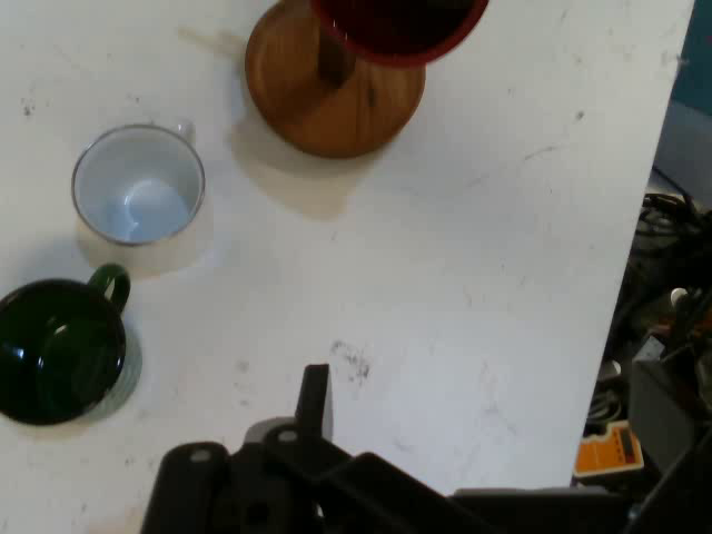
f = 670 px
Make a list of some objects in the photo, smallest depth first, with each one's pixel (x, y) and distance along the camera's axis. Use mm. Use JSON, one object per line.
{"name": "green mug", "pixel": [62, 342], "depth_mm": 489}
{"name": "white mug", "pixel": [138, 190], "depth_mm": 534}
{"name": "wooden mug holder", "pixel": [319, 97], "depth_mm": 548}

